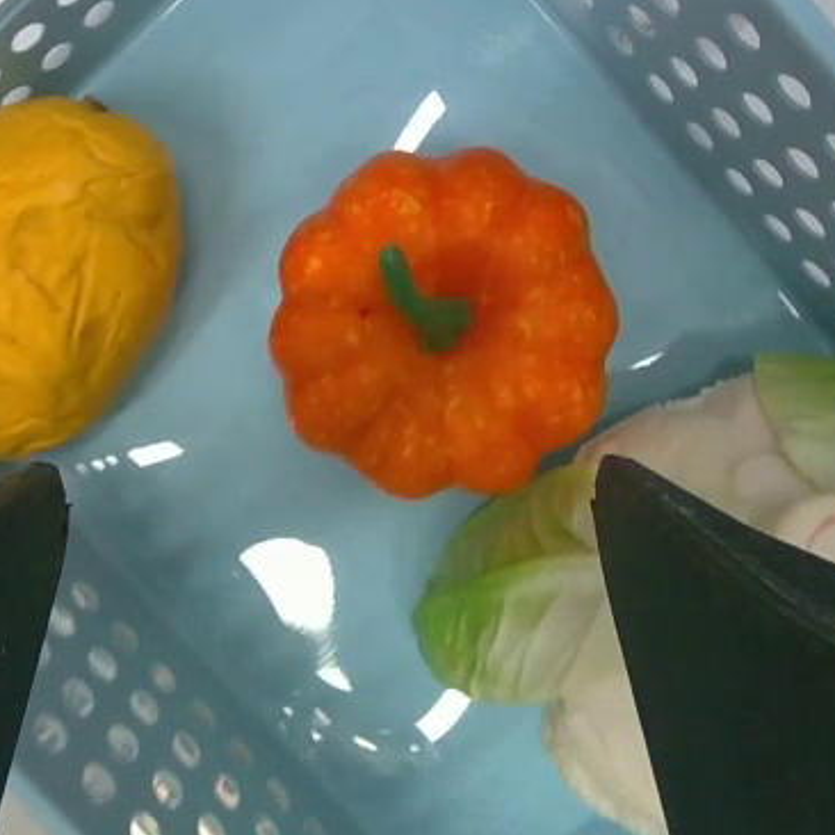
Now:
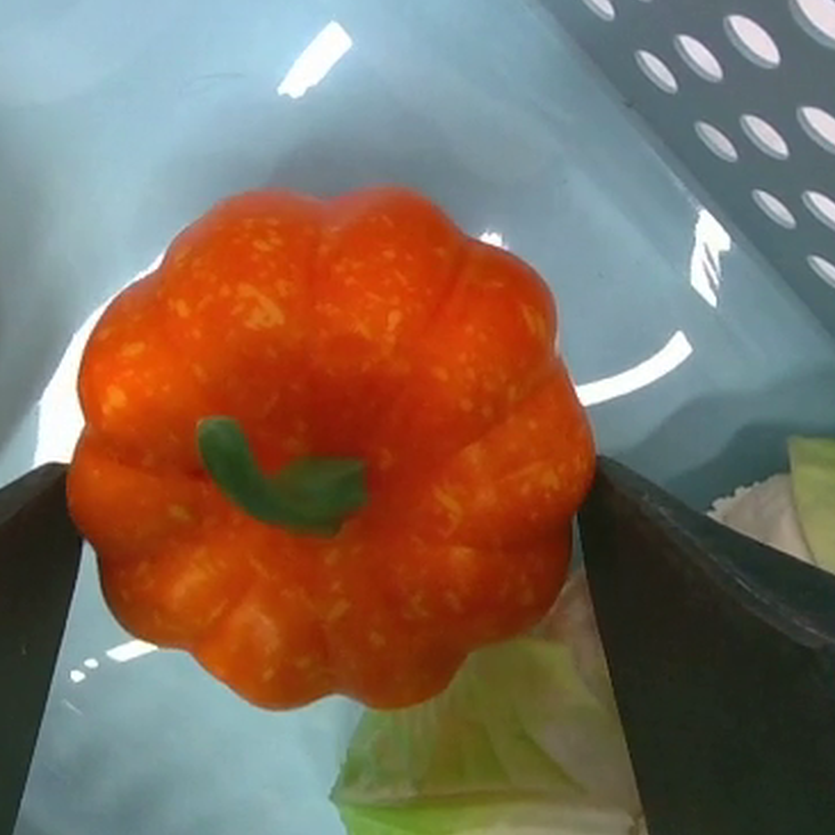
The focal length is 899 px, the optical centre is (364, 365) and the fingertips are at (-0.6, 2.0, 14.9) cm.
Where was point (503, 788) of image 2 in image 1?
[545, 553]
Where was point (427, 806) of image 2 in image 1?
[492, 570]
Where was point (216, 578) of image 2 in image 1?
[374, 383]
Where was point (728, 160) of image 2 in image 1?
[710, 150]
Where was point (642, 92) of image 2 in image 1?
[652, 108]
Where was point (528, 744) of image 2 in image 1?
[563, 527]
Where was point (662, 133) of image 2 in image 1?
[667, 139]
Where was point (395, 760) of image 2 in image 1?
[468, 561]
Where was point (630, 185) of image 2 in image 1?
[645, 175]
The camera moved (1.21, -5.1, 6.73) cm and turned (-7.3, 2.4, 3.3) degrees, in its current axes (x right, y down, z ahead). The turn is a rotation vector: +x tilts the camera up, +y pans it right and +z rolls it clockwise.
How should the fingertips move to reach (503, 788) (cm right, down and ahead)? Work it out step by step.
Same point in image 1: (545, 553)
Lens distortion: small
Corrected for the turn = (545, 553) rotated by (7.3, -2.4, -3.3) degrees = (510, 426)
Disparity in y = 426 - 788 = -362 px
Pixels from centre = 426 - 365 = 61 px
Depth = (focal length * move down - pixels from centre * move ahead) / disparity = (899 * (-5.1) - 61 * 6.73) / (-362) = (-4584.9 - 410.53) / (-362) = -4995.43 / (-362) = 13.8 cm
Right of the camera = (x - centre x) * depth / focal length = (503 - 364) * 13.8 / 899 = 2.1 cm
Down from the camera = (y - centre y) * depth / focal length = (788 - 365) * 13.8 / 899 = 6.5 cm
From the fingertips = (right, down, depth) - fingertips = (2.1, 6.5, 13.8) - (-0.6, 2.0, 14.9) = (2.7, 4.5, -1.1) cm
Between the fingers? no
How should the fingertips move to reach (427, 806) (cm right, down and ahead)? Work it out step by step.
Same point in image 1: (492, 570)
Lens distortion: small
Corrected for the turn = (492, 570) rotated by (7.3, -2.4, -3.3) degrees = (460, 445)
Disparity in y = 445 - 806 = -361 px
Pixels from centre = 445 - 365 = 80 px
Depth = (focal length * move down - pixels from centre * move ahead) / disparity = (899 * (-5.1) - 80 * 6.73) / (-361) = (-4584.9 - 538.4) / (-361) = -5123.3 / (-361) = 14.2 cm
Right of the camera = (x - centre x) * depth / focal length = (427 - 364) * 14.2 / 899 = 1.0 cm
Down from the camera = (y - centre y) * depth / focal length = (806 - 365) * 14.2 / 899 = 7.0 cm
From the fingertips = (right, down, depth) - fingertips = (1.0, 7.0, 14.2) - (-0.6, 2.0, 14.9) = (1.6, 5.0, -0.7) cm
Between the fingers? no
